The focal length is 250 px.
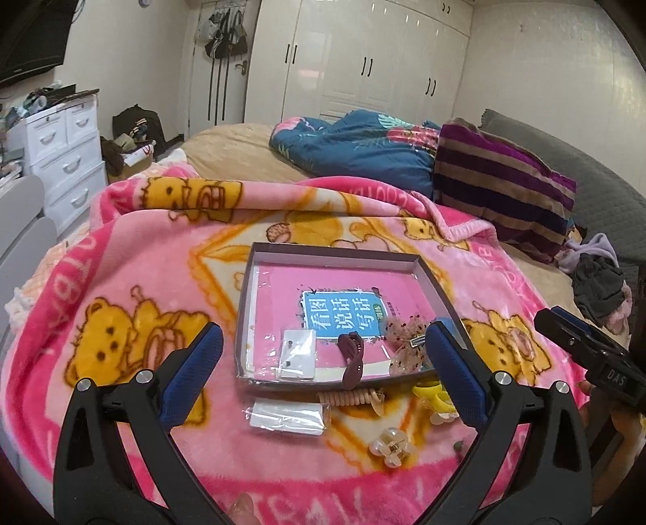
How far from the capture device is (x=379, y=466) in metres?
0.186

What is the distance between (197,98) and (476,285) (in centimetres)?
343.0

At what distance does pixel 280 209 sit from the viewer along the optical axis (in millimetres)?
509

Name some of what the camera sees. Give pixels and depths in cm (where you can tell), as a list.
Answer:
- blue quilt (355, 150): 68.4 cm
- small white earring card (298, 354): 27.0 cm
- shallow cardboard tray (258, 259): 39.6 cm
- beige coil hair tie (347, 398)
- clear plastic packet (288, 416)
- pink bear-print blanket (133, 290): 29.0 cm

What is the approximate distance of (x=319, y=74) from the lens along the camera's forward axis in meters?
2.040

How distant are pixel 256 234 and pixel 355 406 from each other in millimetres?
345

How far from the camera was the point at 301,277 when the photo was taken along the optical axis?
394 millimetres

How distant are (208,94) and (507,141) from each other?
125.86 inches

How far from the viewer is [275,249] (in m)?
0.395

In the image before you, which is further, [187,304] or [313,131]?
[313,131]

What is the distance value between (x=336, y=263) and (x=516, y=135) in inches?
83.49

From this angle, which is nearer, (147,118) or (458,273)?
(458,273)

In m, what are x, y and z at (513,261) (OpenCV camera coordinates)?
(0.562, 0.011, 0.574)

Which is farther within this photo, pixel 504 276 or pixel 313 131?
pixel 313 131

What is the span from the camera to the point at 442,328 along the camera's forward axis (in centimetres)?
10.0

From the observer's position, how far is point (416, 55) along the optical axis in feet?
6.242

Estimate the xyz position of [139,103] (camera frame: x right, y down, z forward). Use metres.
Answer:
(-1.706, -1.432, 1.490)

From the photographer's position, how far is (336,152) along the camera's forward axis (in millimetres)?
699
